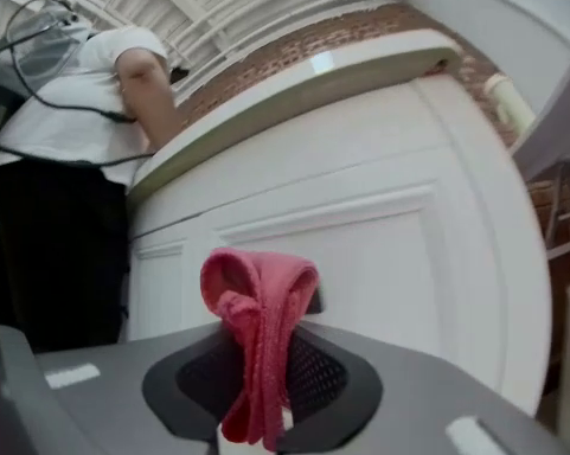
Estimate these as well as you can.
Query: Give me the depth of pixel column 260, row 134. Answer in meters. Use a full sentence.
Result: Looking through the camera, pixel column 260, row 134 is about 0.216 m away.
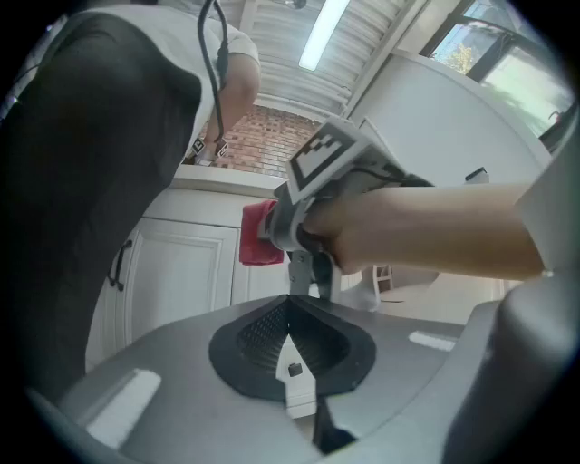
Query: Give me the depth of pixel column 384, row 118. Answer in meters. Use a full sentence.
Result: Looking through the camera, pixel column 384, row 118 is about 1.169 m away.
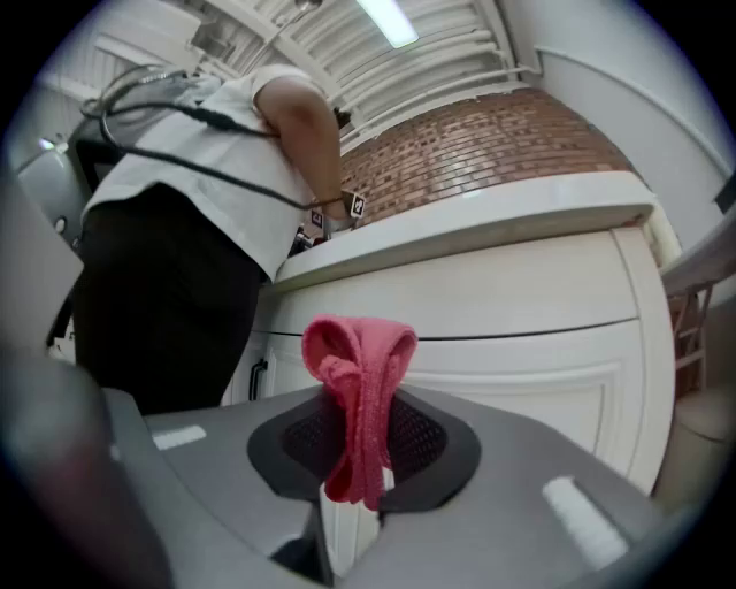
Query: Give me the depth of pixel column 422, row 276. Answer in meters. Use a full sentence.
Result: Looking through the camera, pixel column 422, row 276 is about 0.194 m away.
